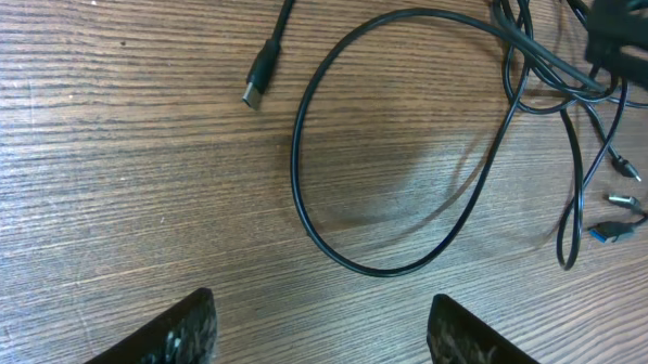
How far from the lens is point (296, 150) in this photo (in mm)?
153

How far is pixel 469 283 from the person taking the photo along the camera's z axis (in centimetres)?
20.9

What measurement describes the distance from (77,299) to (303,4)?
14.5cm

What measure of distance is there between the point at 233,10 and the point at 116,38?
4.4 cm

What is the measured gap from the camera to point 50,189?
119 mm

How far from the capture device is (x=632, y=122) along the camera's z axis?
271mm

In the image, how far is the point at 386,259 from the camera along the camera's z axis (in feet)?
0.595

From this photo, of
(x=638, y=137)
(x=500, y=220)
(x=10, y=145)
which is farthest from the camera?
(x=638, y=137)

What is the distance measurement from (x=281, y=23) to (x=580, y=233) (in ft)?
0.805

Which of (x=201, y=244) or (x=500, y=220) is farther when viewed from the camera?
(x=500, y=220)

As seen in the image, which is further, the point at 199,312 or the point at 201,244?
the point at 201,244

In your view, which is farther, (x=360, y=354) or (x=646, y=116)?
(x=646, y=116)

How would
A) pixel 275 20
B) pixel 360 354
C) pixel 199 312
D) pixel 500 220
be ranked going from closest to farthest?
pixel 199 312, pixel 275 20, pixel 360 354, pixel 500 220

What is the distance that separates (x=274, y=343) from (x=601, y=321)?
277mm

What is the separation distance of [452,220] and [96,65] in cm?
18.1

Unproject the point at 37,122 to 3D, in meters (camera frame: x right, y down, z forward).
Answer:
(-0.095, -0.020, 0.116)

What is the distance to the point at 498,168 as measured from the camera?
21.1cm

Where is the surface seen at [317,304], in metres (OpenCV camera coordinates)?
(-0.003, 0.058, 0.166)

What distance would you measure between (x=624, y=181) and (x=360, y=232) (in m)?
0.244

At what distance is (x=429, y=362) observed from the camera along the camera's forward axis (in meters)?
0.200

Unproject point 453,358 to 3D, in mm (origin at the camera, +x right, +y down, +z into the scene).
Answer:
(29, 40, 78)

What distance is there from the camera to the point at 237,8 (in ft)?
0.460

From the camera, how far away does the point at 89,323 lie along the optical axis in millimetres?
127
